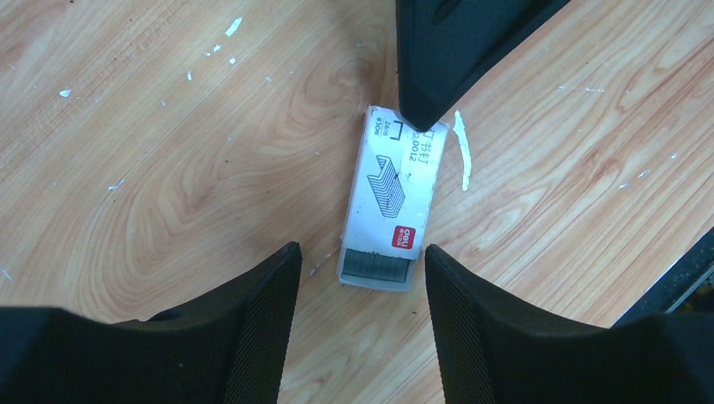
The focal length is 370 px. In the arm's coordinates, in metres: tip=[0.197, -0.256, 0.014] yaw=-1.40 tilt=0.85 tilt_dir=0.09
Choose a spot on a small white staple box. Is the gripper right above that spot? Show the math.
Small white staple box: pixel (400, 151)
Where the gripper would land: (361, 250)
Offset right in the image ≈ 0.013 m
Offset up in the image ≈ 0.039 m
Image right, in the arm's axes = (cos(yaw), sin(yaw)) = (cos(-1.40), sin(-1.40)) = (0.170, -0.985)
Image up, in the arm's axes = (-sin(yaw), cos(yaw)) = (0.985, 0.170)
Move = offset right · image right + offset up · image up = 0.013 · (0.170, -0.985) + 0.039 · (0.985, 0.170) = (0.041, -0.006) m
New position = tip + move = (0.197, -0.256) + (0.041, -0.006) = (0.238, -0.262) m
Distance to move = √(0.041² + (-0.006)²) = 0.041 m
Lined up (within 0.02 m)? 0.041 ≥ 0.02, so no
